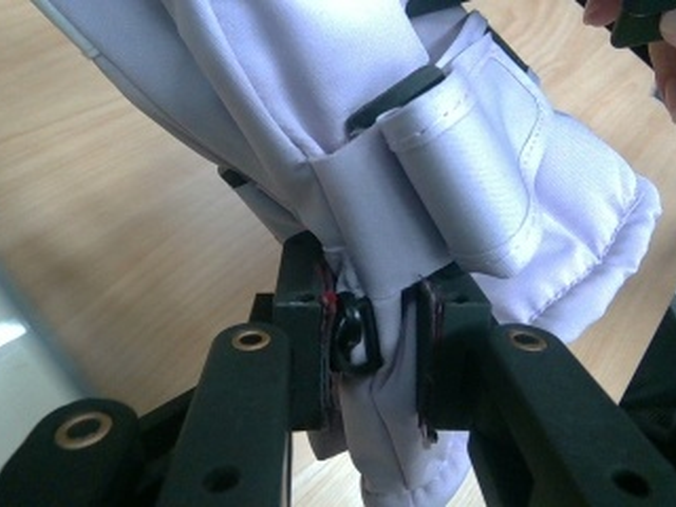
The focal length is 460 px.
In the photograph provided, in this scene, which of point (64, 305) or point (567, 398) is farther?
point (64, 305)

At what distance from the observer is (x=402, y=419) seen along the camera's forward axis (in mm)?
91

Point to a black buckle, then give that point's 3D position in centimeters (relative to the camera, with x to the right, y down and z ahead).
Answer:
[355, 326], at (0.3, 1.4, 8.7)

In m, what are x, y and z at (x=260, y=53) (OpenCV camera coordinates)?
(-0.013, -0.033, 0.075)

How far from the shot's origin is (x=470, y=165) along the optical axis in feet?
0.252

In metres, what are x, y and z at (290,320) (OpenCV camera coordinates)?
(-0.008, 0.011, 0.078)

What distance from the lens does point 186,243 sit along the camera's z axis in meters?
0.242

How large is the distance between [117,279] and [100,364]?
4.2cm

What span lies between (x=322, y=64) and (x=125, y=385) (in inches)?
7.28

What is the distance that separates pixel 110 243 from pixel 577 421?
227 mm

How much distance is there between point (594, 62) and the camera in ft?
1.428

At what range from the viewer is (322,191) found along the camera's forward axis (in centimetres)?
8.3

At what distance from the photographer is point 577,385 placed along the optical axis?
0.064 m

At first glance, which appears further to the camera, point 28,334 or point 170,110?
point 28,334

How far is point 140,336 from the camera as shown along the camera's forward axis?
216 millimetres

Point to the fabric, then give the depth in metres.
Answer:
(461,159), 0.076 metres

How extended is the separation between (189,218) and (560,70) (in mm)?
354

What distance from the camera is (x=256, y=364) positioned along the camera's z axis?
66 mm
